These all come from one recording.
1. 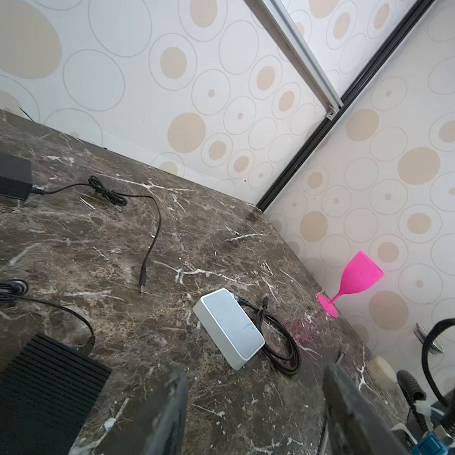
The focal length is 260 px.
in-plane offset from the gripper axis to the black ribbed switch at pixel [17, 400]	161 millimetres to the left and 91 millimetres down
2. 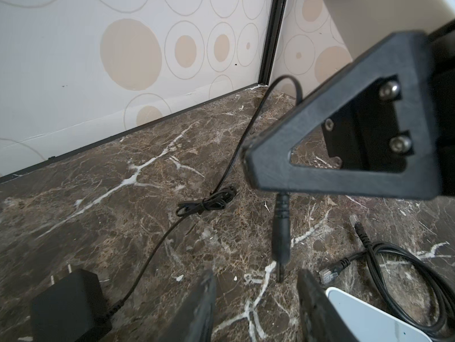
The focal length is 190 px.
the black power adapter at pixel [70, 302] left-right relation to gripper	left
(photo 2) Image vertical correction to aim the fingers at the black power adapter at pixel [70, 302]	down
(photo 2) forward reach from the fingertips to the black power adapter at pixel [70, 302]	31 millimetres
